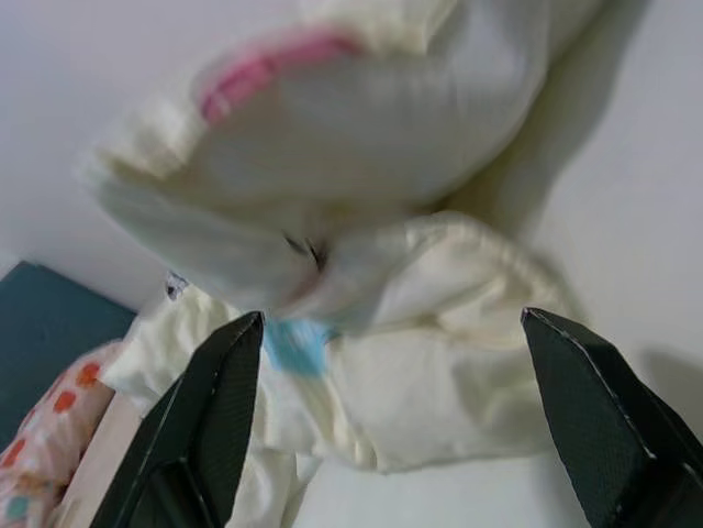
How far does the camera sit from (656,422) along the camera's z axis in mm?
71

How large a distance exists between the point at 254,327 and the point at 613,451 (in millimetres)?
76

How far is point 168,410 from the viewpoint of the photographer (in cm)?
7.5

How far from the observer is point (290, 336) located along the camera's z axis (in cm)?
19.7

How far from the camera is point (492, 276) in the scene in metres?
0.160

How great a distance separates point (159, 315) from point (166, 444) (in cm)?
27.5

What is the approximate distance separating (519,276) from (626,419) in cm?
8.9

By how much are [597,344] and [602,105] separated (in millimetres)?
136

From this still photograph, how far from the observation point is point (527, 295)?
15.5cm

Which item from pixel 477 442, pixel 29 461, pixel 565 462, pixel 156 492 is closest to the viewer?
pixel 156 492

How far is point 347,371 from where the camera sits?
0.583 ft

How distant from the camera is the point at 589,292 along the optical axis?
14.4 cm

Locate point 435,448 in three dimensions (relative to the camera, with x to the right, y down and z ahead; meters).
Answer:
(0.028, 0.067, 0.154)

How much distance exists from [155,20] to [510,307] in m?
0.881

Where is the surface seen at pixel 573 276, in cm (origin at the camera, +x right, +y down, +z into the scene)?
(7.5, 0.7, 15.1)

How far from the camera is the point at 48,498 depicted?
0.913 meters

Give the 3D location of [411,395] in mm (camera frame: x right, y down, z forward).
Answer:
(20, 50, 158)

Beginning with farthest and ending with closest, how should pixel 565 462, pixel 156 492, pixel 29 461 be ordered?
pixel 29 461 → pixel 565 462 → pixel 156 492

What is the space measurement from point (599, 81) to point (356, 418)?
0.568 ft

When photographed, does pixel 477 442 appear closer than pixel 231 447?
No

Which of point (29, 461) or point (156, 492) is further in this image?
point (29, 461)

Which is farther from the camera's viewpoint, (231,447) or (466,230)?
(466,230)

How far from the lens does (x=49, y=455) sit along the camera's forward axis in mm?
946
